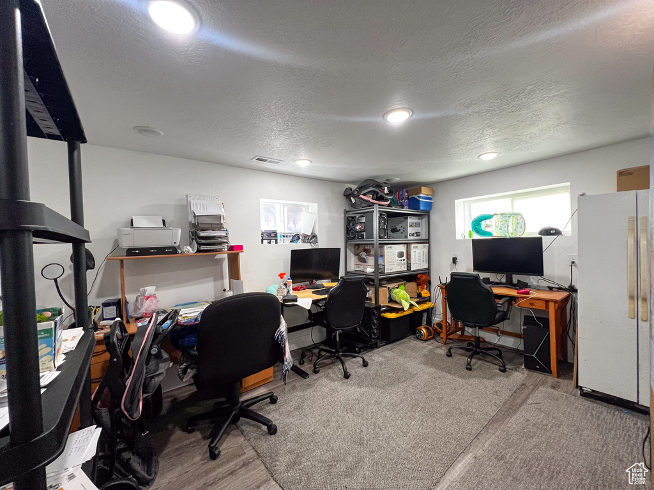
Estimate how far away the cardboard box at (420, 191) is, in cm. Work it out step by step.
Endpoints: (408, 191), (433, 190)
True span ~ 38.2 cm
Span in the image = sqrt((433 - 408)**2 + (191 - 190)**2) = 25 px
Focal length ~ 270 px
Distance from the camera = focal length * true span / span in the image = 270 * 38.2 / 25 = 412.6 cm
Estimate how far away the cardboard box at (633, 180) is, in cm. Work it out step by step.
Endpoints: (616, 178), (649, 178)
True span ~ 28.2 cm
Span in the image = 649 - 616 = 33 px
Distance from the camera = focal length * true span / span in the image = 270 * 28.2 / 33 = 230.7 cm
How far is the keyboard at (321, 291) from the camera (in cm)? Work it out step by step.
Endpoints: (312, 292), (331, 288)
True span ~ 24.1 cm
Span in the image = sqrt((331 - 312)**2 + (292 - 288)**2) = 19 px
Distance from the camera = focal length * true span / span in the image = 270 * 24.1 / 19 = 342.5 cm
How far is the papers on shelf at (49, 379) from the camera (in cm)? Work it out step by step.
Endpoints: (41, 387), (58, 370)
True span ~ 4.3 cm
Span in the image = sqrt((58 - 41)**2 + (387 - 370)**2) = 24 px
Distance from the camera = focal length * true span / span in the image = 270 * 4.3 / 24 = 48.4 cm
